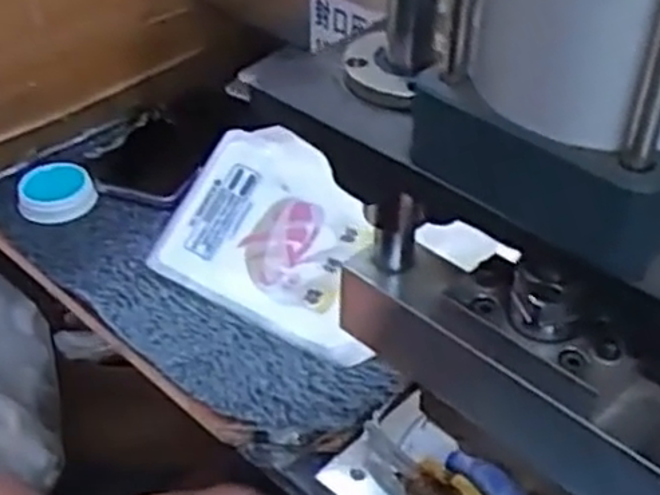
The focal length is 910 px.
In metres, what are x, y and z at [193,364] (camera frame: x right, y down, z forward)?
(-0.094, 0.081, 0.628)

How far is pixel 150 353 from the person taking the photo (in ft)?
2.09

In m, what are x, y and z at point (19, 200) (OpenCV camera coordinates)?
(-0.259, -0.040, 0.756)

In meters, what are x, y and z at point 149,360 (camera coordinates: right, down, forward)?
(-0.125, 0.079, 0.631)

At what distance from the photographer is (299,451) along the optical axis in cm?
58.5

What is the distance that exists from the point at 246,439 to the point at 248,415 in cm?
1.5

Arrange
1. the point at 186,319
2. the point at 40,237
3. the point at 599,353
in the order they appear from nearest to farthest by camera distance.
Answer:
the point at 599,353 → the point at 186,319 → the point at 40,237

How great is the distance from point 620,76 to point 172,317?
453 mm

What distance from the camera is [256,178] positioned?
27.43 inches

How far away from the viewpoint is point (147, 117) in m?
0.82

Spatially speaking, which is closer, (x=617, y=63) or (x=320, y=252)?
(x=617, y=63)

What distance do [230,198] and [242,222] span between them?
0.069 ft

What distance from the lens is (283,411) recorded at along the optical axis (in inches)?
23.33

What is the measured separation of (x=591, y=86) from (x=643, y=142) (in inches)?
0.93

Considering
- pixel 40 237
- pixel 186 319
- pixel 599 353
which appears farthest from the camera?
pixel 40 237

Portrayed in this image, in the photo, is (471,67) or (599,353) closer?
(471,67)

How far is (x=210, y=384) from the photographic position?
2.024 ft

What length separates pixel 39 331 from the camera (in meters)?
1.05

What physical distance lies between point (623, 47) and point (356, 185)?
124 millimetres

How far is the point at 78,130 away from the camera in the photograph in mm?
844

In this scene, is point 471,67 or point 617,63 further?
point 471,67

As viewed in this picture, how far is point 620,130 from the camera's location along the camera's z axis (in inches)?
11.09

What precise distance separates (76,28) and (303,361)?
0.37 m
